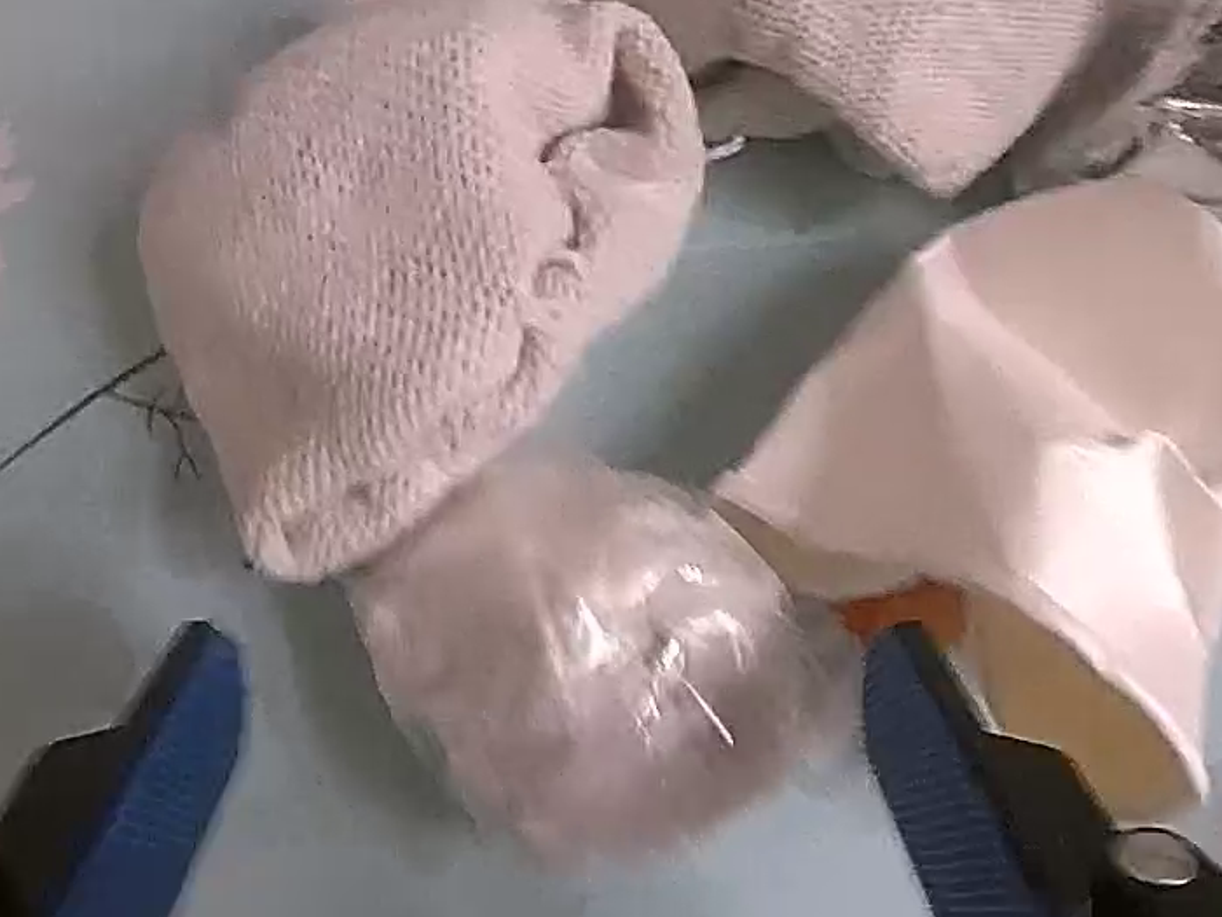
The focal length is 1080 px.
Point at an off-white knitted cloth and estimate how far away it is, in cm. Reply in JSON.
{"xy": [418, 213], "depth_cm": 12.2}
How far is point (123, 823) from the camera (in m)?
0.080
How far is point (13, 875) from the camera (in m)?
0.070
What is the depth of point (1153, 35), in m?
0.152
